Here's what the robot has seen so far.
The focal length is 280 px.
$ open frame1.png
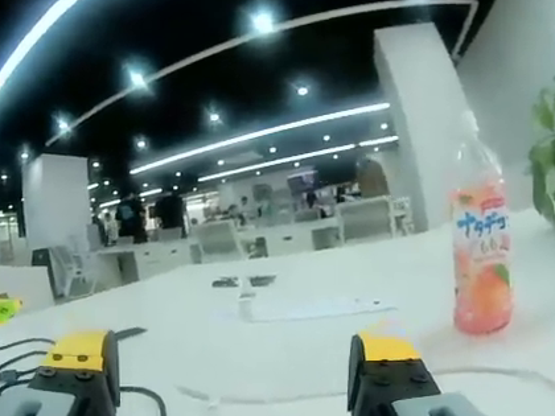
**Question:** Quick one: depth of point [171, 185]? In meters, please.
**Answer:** 4.66m.

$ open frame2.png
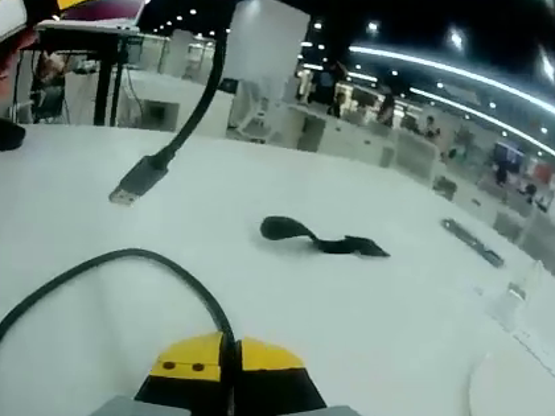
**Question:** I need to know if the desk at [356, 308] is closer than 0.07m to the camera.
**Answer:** No.

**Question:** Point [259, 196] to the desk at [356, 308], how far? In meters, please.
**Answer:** 0.17m.

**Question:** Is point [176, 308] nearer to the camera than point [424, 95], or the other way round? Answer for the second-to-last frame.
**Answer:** Point [176, 308].

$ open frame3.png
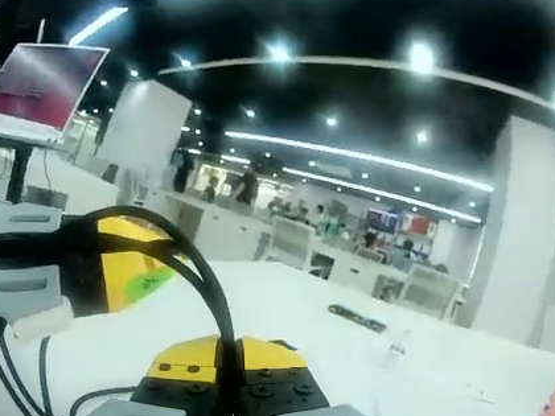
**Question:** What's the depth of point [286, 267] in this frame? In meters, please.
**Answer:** 1.04m.

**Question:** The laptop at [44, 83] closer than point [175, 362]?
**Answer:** No.

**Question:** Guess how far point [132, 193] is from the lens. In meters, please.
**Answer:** 3.34m.

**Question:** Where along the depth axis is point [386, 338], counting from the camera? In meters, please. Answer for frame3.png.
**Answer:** 0.51m.

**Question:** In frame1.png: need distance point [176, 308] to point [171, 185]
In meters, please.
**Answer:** 4.55m.

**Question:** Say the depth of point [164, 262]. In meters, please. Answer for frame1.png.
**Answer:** 2.56m.

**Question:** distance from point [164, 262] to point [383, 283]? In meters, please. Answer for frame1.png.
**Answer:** 2.52m.

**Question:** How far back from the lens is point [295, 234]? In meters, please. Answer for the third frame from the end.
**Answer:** 2.28m.

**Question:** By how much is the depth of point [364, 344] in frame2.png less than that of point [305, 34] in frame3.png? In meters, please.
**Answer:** 2.44m.

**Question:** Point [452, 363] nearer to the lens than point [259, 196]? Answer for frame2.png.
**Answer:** Yes.

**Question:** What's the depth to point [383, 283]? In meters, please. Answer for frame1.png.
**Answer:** 0.44m.

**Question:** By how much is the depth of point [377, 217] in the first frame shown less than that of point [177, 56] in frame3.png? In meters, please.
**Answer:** 1.53m.

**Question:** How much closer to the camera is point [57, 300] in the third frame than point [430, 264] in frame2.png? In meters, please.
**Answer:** 0.20m.

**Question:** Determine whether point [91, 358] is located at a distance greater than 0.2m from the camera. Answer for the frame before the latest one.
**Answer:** No.

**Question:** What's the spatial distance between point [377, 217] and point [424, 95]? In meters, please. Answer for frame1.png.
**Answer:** 1.32m.

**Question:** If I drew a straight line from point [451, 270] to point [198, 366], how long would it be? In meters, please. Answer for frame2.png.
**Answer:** 0.31m.

